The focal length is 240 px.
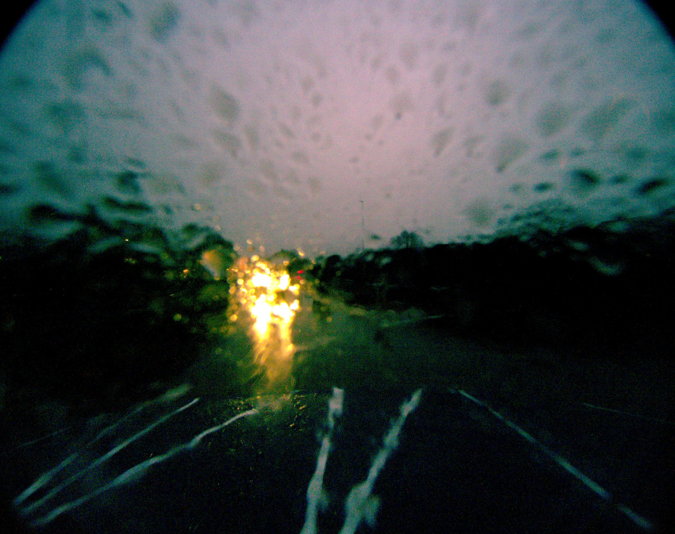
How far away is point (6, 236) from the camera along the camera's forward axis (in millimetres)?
12273

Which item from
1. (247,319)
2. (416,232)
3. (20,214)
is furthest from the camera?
(416,232)

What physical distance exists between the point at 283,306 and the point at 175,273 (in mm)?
8282

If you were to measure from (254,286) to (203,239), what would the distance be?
1863cm

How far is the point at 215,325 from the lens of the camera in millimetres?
6826

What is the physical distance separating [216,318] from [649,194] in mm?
39254

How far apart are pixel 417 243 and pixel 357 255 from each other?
5105cm

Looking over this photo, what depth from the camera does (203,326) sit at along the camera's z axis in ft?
19.2

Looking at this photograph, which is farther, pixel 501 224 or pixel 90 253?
pixel 501 224

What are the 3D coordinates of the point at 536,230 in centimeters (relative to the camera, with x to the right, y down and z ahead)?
(3370, -611, 4060)

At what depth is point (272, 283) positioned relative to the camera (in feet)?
44.9

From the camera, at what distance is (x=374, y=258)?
981 inches

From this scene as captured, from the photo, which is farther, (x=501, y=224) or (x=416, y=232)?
(x=416, y=232)

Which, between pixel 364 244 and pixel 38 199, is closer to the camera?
pixel 38 199

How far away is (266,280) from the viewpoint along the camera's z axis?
1402 centimetres

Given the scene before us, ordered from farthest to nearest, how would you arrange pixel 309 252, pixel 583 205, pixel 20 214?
pixel 309 252 > pixel 583 205 > pixel 20 214

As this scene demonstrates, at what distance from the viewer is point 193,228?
30.4m

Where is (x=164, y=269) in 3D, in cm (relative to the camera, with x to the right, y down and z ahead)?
(-1166, 18, 1608)

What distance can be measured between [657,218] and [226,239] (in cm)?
4666

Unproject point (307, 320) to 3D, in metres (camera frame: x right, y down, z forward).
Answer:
(-1.00, 1.75, 7.79)

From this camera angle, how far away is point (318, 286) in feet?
47.3

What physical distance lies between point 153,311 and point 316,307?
29.2 feet

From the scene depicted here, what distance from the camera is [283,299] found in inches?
540
